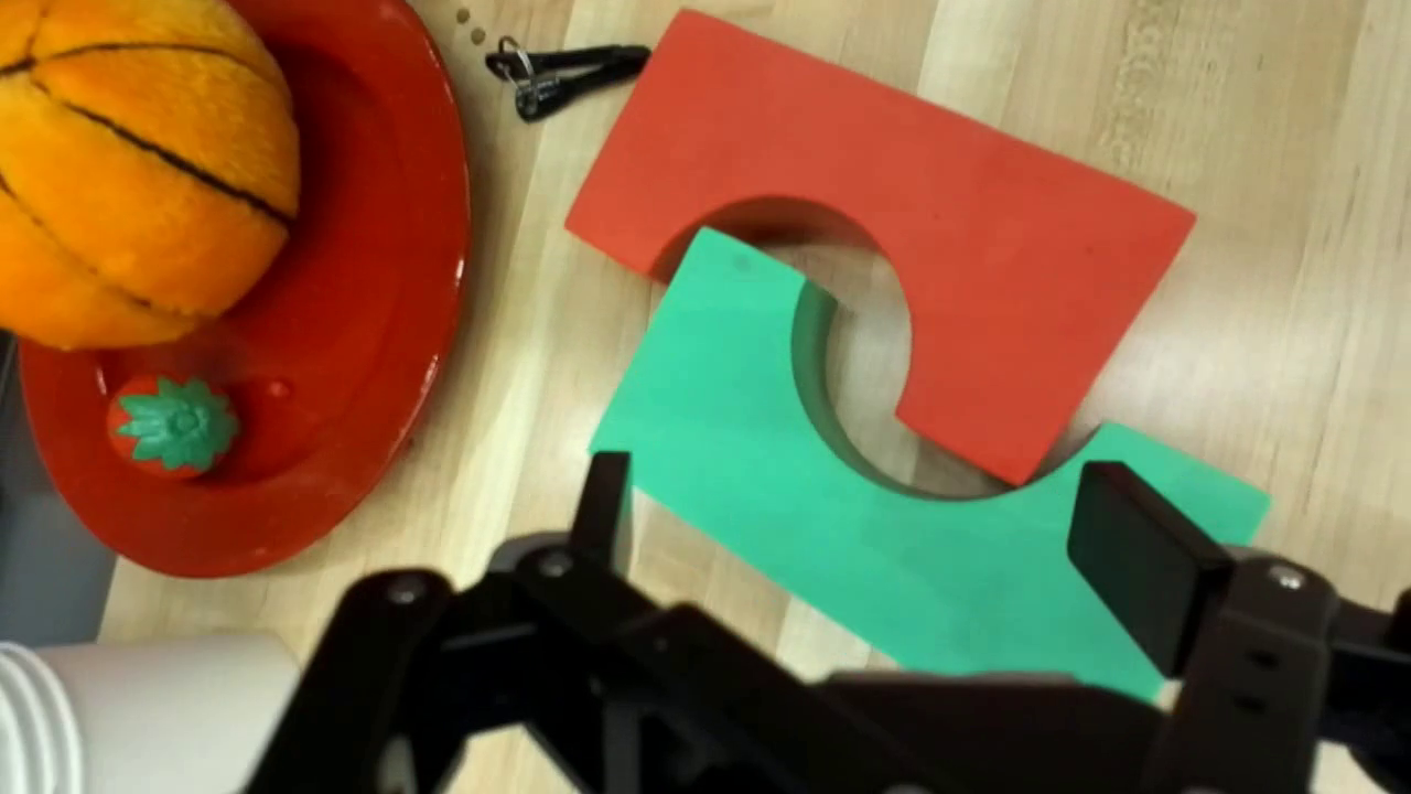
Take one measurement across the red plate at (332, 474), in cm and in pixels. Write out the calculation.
True size ≈ 24.4 cm
Edge pixels: (113, 549), (431, 44)
Size in the image = √((431 - 113)² + (549 - 44)²) = 597 px
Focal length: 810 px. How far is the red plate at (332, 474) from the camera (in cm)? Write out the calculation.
Distance from the camera = focal length × true size / size in the image = 810 × 24.4 / 597 = 33.1 cm
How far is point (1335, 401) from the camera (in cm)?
19.8
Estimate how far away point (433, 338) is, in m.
0.28
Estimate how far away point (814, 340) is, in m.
0.23
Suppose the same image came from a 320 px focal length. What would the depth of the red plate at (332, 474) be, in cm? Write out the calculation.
Distance from the camera = focal length × true size / size in the image = 320 × 24.4 / 597 = 13.1 cm
